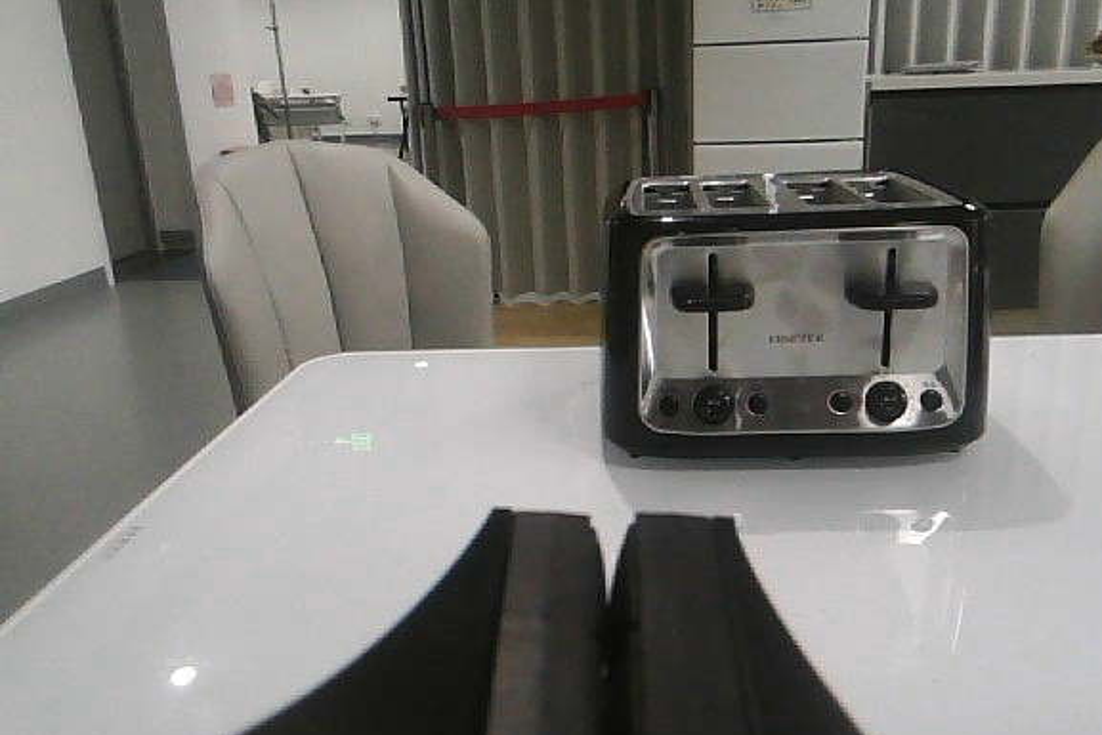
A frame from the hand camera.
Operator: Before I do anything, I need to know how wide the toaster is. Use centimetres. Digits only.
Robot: 24.9
